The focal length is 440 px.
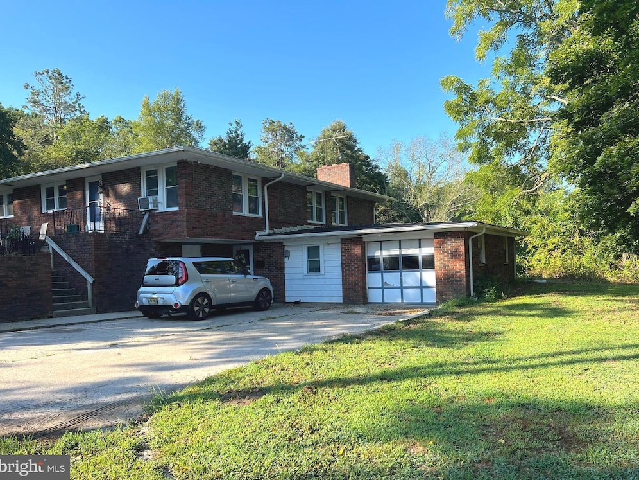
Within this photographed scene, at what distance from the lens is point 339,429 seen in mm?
3814

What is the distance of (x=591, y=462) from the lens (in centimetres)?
312

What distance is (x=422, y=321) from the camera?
10220 mm

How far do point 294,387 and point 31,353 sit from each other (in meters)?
5.23

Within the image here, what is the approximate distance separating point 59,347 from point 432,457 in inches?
289

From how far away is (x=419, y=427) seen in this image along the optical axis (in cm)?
378

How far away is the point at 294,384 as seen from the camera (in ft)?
17.0

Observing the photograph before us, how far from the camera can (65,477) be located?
3215 millimetres

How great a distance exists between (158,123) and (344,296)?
33188mm

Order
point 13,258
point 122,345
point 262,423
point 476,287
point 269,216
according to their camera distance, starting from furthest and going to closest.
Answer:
point 269,216, point 476,287, point 13,258, point 122,345, point 262,423

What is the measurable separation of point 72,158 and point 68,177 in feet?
64.6

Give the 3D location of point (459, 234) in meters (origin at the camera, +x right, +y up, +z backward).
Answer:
(4.34, 0.16, -13.76)

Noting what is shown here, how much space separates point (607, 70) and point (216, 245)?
13.7 metres

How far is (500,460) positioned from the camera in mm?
3205

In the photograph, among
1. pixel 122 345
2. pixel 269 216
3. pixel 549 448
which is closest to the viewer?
pixel 549 448

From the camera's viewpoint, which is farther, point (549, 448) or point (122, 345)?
point (122, 345)

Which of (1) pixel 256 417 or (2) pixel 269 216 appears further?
(2) pixel 269 216

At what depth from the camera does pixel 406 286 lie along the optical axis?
1496 cm

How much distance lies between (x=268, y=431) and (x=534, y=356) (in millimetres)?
4130

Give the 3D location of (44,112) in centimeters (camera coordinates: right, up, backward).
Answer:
(-3064, 1416, -4947)

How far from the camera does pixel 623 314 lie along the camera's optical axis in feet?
32.8

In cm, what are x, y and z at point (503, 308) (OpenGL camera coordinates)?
(491, -183, -1181)

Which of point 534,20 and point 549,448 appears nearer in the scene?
point 549,448
